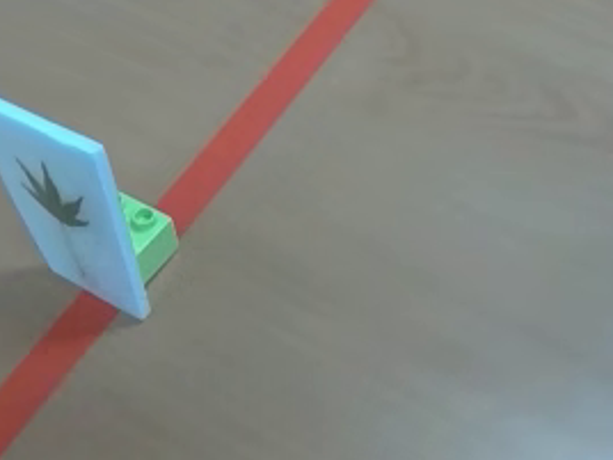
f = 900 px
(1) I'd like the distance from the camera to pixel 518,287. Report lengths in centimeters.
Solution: Approx. 36.6 centimeters.
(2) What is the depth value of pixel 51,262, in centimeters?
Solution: Approx. 37.8 centimeters.
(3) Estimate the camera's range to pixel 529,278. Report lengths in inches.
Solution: Approx. 14.5 inches.
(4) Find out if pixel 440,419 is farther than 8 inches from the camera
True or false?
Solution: True.
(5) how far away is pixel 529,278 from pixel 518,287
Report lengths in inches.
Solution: Approx. 0.3 inches.
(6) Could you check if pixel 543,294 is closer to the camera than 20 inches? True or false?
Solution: True.
